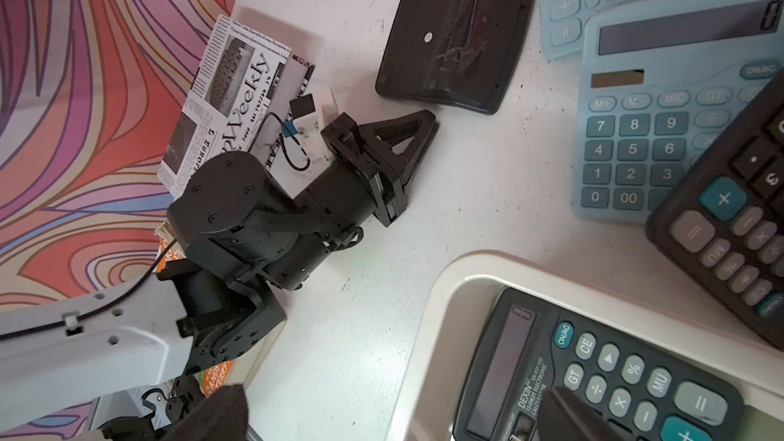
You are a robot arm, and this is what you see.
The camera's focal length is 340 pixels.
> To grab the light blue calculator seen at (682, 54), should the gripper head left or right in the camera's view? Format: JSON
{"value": "right"}
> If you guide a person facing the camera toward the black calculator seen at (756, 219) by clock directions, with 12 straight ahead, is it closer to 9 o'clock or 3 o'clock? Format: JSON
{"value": "9 o'clock"}
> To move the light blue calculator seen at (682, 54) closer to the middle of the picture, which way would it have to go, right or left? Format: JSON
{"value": "left"}
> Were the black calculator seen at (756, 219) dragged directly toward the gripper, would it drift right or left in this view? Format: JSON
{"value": "left"}
